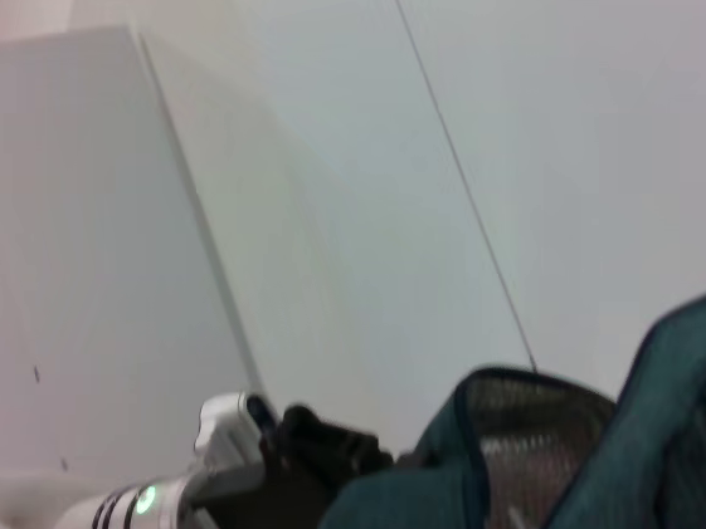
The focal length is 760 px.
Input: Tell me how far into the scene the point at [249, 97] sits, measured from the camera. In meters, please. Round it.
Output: It's roughly 1.2 m from the lens.
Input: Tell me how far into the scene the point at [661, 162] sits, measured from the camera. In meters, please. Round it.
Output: It's roughly 0.6 m from the lens.
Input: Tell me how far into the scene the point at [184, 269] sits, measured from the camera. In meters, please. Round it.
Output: It's roughly 1.6 m from the lens.
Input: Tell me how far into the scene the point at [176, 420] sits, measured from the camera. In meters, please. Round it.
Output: It's roughly 1.5 m from the lens.
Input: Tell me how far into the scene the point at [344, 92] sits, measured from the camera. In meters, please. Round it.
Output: It's roughly 1.0 m from the lens.
